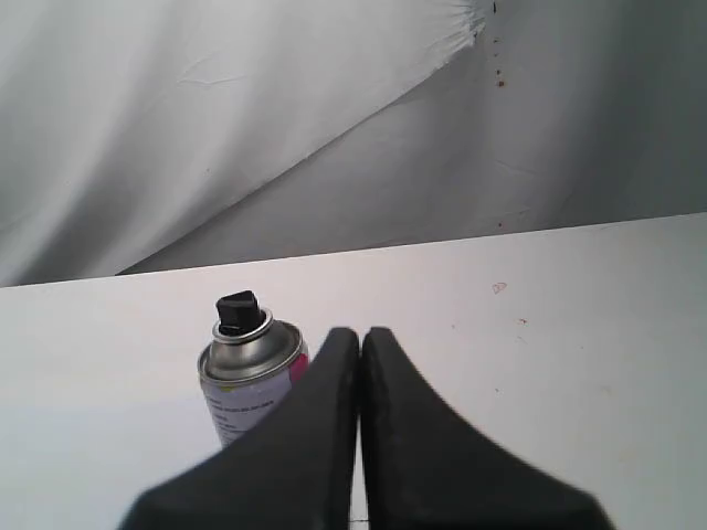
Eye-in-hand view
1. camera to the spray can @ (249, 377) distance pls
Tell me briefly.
27.7 cm, roughly.
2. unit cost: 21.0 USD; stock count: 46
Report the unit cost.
21.0 USD
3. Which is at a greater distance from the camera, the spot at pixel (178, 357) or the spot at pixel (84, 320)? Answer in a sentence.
The spot at pixel (84, 320), it's more distant.
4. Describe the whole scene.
A metal can with a black top stands on a white surface, to the left of a dark gripper that reaches in from the bottom of the view. Behind the surface hangs a wrinkled white or grey sheet. The rest of the surface is mostly bare, with a few small marks on it.
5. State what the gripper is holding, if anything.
The gripper doesn't appear to be holding anything.
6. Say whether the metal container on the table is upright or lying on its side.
It is standing upright.
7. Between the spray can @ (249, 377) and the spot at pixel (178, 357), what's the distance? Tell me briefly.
Straight line: 28.7 cm.
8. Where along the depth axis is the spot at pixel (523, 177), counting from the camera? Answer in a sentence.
It's 94.7 cm away.
